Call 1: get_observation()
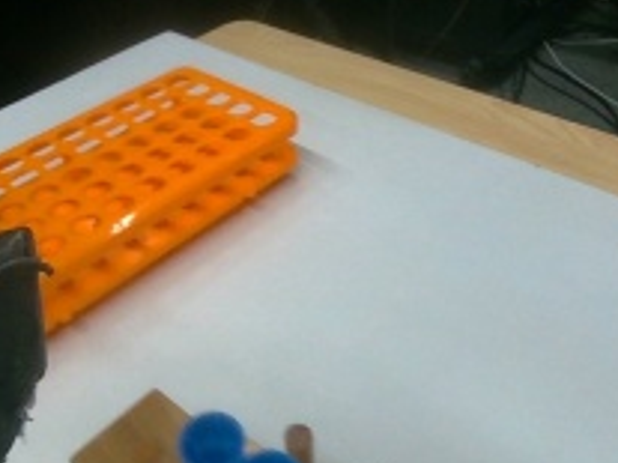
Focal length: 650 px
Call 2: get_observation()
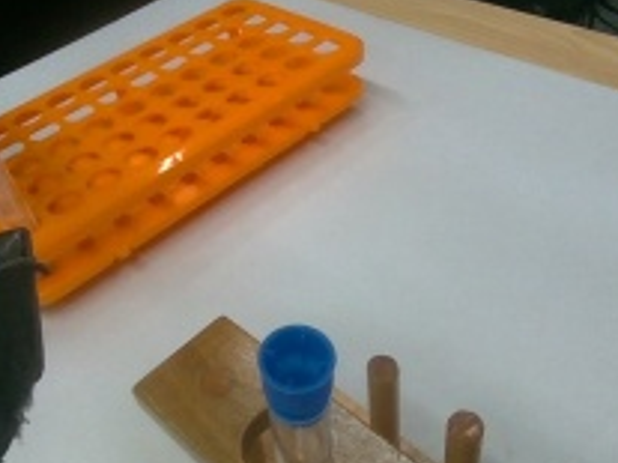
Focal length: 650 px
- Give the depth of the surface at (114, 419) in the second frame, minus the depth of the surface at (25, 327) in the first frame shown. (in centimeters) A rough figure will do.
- 20 cm
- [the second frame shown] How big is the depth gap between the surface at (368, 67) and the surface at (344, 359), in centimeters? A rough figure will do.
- 17 cm
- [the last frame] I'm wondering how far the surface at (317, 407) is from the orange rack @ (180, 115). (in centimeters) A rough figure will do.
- 25 cm
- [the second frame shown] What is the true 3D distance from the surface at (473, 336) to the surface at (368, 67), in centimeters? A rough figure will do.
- 24 cm
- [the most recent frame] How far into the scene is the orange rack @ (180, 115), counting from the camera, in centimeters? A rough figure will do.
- 35 cm
